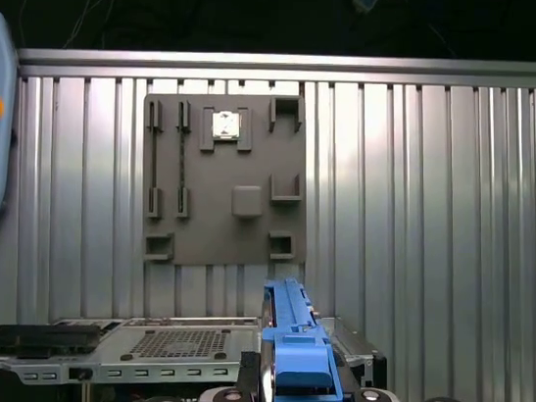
| width (the small silver chip at <225, 121>) | 1.3 inches. |
